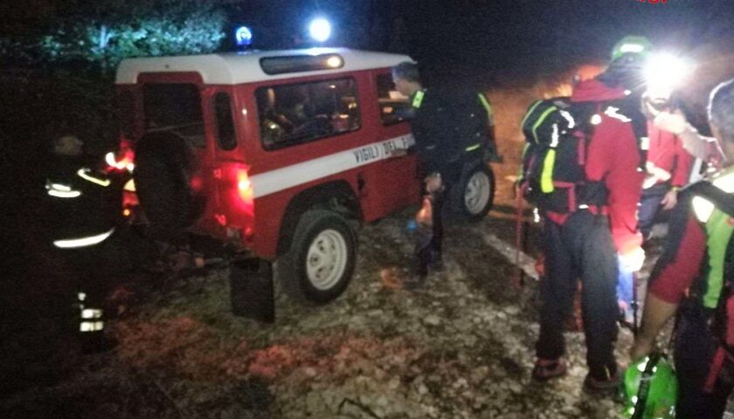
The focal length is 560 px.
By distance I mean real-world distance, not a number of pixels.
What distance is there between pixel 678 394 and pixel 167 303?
4232 millimetres

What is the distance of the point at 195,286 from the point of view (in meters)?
5.48

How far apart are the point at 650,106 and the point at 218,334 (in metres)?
4.02

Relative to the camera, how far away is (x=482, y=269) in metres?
5.73

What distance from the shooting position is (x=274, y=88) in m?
4.42

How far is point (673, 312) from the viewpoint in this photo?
7.26 ft

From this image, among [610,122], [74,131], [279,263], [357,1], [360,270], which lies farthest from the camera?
[357,1]

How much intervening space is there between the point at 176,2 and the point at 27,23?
8.48 ft

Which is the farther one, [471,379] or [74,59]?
[74,59]

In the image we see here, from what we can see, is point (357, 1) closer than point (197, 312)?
No

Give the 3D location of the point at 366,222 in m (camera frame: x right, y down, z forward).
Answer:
(0.00, 0.12, 5.37)

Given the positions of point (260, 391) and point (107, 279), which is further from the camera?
point (107, 279)

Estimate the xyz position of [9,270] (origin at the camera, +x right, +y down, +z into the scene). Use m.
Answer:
(-3.94, 0.67, 6.14)

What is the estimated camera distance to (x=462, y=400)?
12.4 ft

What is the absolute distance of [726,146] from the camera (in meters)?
2.03

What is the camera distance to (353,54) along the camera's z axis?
526 centimetres

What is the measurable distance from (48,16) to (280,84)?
16.4 ft

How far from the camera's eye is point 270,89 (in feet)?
14.4

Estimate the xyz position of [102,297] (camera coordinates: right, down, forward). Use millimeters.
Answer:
(-2159, 717, 4555)

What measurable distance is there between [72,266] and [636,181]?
4148 mm

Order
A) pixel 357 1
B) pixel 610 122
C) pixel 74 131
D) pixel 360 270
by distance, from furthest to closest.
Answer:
pixel 357 1, pixel 74 131, pixel 360 270, pixel 610 122

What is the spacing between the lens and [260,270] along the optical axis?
4520 mm

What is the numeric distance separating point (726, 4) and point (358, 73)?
1692cm
